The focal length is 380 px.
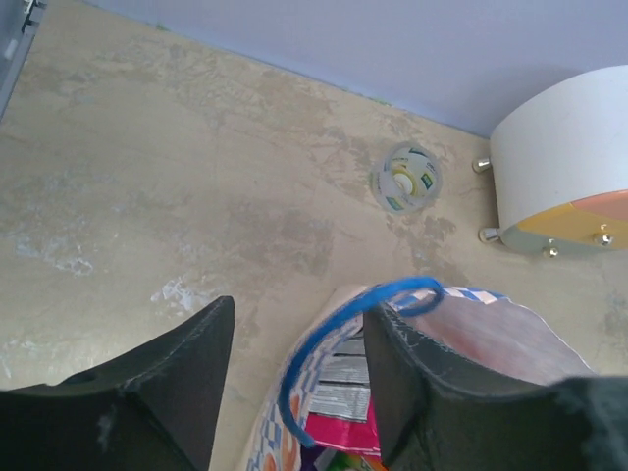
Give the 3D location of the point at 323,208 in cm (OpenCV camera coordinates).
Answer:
(0.6, -4.1, 52.1)

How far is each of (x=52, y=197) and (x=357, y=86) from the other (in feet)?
1.446

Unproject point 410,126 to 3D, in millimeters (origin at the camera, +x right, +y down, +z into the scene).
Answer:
(150, -184, 622)

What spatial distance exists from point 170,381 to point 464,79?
0.607 meters

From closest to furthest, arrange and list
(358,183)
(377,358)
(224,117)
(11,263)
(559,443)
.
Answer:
(559,443) < (377,358) < (11,263) < (224,117) < (358,183)

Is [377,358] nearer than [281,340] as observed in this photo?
Yes

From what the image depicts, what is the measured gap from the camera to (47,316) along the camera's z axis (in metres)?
0.375

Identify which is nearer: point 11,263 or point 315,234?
point 11,263

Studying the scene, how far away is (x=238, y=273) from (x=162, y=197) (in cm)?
12.6

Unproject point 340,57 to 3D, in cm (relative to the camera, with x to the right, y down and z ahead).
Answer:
(3.0, -26.0, 54.4)

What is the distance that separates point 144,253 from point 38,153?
0.157 metres

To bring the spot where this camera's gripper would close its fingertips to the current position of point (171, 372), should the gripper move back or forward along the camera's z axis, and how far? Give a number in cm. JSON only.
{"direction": "back", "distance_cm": 6.7}

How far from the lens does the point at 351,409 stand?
294 millimetres

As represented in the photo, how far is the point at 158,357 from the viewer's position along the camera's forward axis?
0.085 metres

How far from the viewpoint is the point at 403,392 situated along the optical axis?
0.278ft

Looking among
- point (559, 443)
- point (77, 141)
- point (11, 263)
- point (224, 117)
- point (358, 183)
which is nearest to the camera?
point (559, 443)

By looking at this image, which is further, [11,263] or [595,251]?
[595,251]

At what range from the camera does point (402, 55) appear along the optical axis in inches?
20.94

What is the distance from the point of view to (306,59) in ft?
1.813

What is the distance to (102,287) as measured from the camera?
39.9 cm

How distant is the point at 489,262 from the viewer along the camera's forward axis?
0.603 metres

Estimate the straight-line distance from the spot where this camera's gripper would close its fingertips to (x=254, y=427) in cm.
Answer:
32.3

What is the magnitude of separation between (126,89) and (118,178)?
0.118 metres

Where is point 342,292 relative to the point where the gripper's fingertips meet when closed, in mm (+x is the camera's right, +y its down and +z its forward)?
(39, 44, 339)

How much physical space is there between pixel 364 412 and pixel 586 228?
402 mm

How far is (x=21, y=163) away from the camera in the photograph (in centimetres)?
40.3

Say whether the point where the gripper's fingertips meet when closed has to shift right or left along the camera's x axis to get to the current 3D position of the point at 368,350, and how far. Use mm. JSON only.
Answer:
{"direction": "right", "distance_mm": 26}
